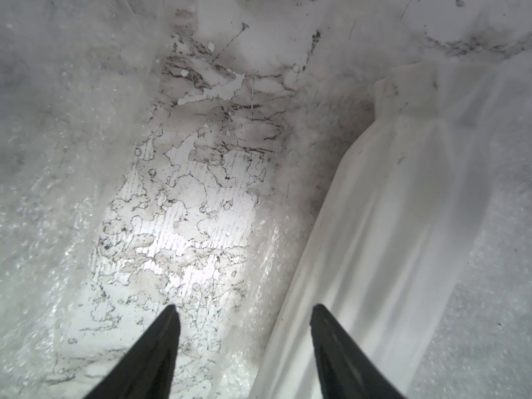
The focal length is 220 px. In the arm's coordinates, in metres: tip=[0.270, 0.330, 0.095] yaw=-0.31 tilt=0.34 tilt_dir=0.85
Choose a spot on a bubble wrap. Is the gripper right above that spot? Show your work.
Bubble wrap: at (266, 255)
Going straight down, the gripper lands at: (233, 245)
Offset right in the picture ≈ 0.027 m
Offset up in the picture ≈ -0.010 m
Picture right, in the arm's axes = (cos(yaw), sin(yaw)) = (cos(-0.31), sin(-0.31)) = (0.952, -0.305)
Picture up, in the arm's axes = (-sin(yaw), cos(yaw)) = (0.305, 0.952)
Move = offset right · picture right + offset up · picture up = 0.027 · (0.952, -0.305) + (-0.010) · (0.305, 0.952) = (0.023, -0.018) m
New position = tip + move = (0.270, 0.330) + (0.023, -0.018) = (0.293, 0.312) m
Length of the move = √(0.023² + (-0.018)²) = 0.029 m
Lined up (within 0.02 m)? 0.029 ≥ 0.02, so no
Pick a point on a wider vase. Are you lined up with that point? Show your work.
Wider vase: at (384, 224)
Going straight down, the gripper lands at: (233, 245)
Offset right in the picture ≈ 0.075 m
Offset up in the picture ≈ 0.032 m
Picture right, in the arm's axes = (cos(yaw), sin(yaw)) = (cos(-0.31), sin(-0.31)) = (0.952, -0.305)
Picture up, in the arm's axes = (-sin(yaw), cos(yaw)) = (0.305, 0.952)
Move = offset right · picture right + offset up · picture up = 0.075 · (0.952, -0.305) + 0.032 · (0.305, 0.952) = (0.081, 0.008) m
New position = tip + move = (0.270, 0.330) + (0.081, 0.008) = (0.351, 0.338) m
Length of the move = √(0.081² + 0.008²) = 0.081 m
Lined up (within 0.02 m)? 0.081 ≥ 0.02, so no
